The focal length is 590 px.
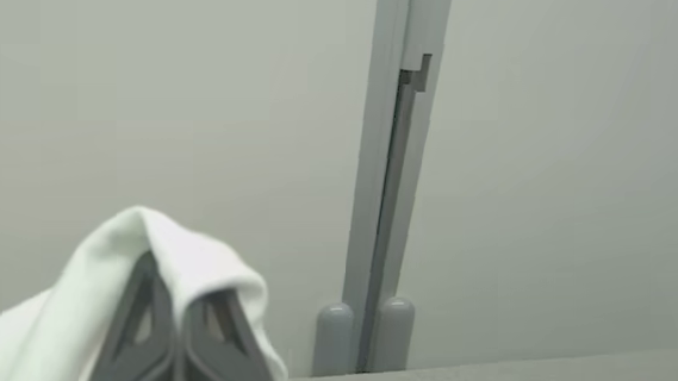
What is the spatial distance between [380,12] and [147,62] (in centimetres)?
21.3

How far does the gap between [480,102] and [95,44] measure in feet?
1.224

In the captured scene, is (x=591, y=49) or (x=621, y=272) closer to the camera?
(x=591, y=49)

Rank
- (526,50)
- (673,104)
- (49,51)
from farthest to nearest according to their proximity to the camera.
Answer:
(673,104), (526,50), (49,51)

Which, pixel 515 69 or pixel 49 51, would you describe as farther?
pixel 515 69

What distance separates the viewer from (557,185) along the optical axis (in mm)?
699

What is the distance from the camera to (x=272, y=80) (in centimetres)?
54.1

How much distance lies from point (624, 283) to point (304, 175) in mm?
443

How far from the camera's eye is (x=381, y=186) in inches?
24.67

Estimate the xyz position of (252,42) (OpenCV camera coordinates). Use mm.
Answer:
(-76, -131, 520)

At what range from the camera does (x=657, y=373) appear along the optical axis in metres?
0.376

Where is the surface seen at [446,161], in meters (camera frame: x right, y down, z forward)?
(0.105, -0.029, 0.642)

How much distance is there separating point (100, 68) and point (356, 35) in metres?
0.230

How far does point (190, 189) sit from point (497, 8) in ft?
1.075

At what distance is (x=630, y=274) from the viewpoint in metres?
0.789

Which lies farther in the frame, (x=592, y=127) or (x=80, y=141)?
(x=592, y=127)

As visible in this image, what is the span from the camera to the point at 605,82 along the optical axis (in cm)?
66.5

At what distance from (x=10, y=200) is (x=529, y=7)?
1.681 ft

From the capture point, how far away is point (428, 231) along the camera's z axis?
67.3cm

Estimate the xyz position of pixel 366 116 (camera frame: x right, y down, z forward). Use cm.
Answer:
(2.4, -7.1, 58.9)

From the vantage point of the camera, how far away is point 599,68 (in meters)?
0.655

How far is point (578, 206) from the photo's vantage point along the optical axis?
2.362 feet

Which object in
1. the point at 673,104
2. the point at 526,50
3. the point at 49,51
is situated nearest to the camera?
the point at 49,51
